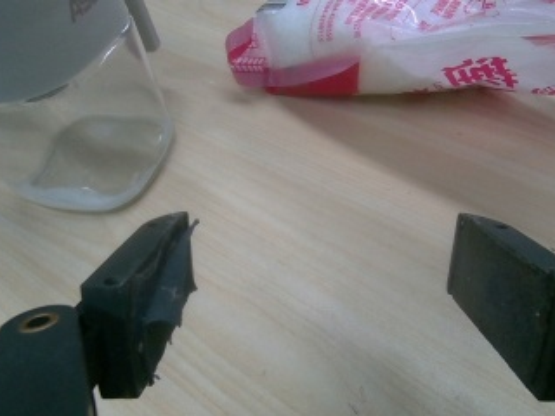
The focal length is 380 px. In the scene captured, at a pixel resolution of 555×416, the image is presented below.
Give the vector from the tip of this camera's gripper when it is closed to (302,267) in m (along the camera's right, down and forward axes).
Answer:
(0.000, 0.019, 0.051)

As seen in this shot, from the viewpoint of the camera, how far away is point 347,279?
6.24 inches

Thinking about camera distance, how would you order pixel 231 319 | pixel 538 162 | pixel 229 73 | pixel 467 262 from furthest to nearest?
pixel 229 73 → pixel 538 162 → pixel 231 319 → pixel 467 262

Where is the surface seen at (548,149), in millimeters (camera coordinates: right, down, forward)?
(139, -30, 189)

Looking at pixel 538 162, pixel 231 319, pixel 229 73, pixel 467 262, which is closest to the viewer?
pixel 467 262

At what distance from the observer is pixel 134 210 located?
19.0 cm

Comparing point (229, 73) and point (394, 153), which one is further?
point (229, 73)

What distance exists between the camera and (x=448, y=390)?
0.131 meters

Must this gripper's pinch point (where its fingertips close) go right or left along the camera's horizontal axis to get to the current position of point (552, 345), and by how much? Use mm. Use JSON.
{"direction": "right", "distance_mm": 39}

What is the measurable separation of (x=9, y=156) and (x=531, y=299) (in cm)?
25.8

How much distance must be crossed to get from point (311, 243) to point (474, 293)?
8.7 cm

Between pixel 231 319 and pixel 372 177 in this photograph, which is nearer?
pixel 231 319

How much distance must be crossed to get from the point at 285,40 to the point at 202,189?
9.2 cm

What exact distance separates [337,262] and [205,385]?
0.234 ft

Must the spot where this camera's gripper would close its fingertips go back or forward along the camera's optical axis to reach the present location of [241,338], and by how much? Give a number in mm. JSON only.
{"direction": "forward", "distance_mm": 36}

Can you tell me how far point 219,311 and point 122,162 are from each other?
0.352 ft

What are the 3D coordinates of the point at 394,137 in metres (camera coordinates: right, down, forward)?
(0.064, -0.038, 0.204)

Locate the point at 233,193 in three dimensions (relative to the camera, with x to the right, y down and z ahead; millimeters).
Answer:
(-22, -7, 191)

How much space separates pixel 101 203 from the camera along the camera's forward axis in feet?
0.637

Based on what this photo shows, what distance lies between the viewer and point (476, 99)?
0.215 meters

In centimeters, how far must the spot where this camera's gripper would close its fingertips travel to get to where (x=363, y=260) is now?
5.9

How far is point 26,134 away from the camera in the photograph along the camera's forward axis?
0.232m

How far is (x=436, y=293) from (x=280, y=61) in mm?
144

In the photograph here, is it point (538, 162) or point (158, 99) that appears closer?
point (538, 162)

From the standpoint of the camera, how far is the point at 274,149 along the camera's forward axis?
20.6 cm

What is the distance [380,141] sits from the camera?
20.3 cm

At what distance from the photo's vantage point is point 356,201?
18.1 cm
